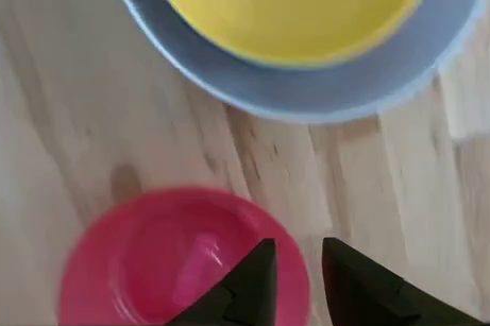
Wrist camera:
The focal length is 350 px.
<question>If this photo were cut into a left photo and a right photo, which one, left or right, would the red bowl at (164, 245) mostly fit into?</question>
<answer>left</answer>
<question>To find the red bowl at (164, 245) in a copy of this photo flipped top-to-bottom, should you look on the left or right?</question>
<answer>left</answer>
